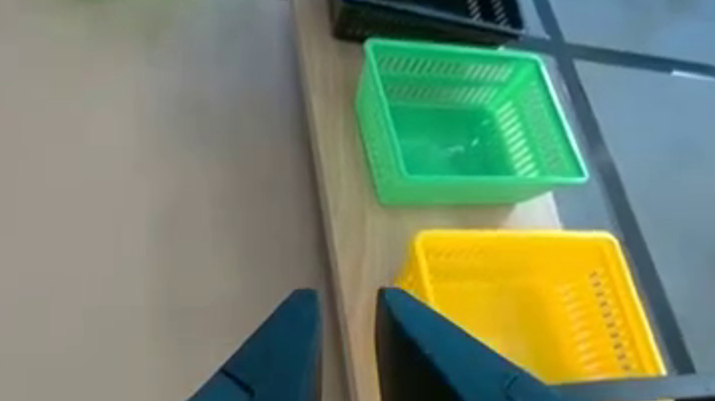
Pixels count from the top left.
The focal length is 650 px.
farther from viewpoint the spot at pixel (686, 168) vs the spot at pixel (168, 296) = The spot at pixel (686, 168).
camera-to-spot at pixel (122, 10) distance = 0.51 m.
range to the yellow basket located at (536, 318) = 0.45 m.
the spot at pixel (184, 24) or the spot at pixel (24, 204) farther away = The spot at pixel (184, 24).
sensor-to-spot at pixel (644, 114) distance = 2.12 m.
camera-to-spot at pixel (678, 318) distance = 1.73 m.
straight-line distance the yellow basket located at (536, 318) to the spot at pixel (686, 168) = 1.84 m.
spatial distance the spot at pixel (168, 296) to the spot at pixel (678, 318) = 1.64 m.
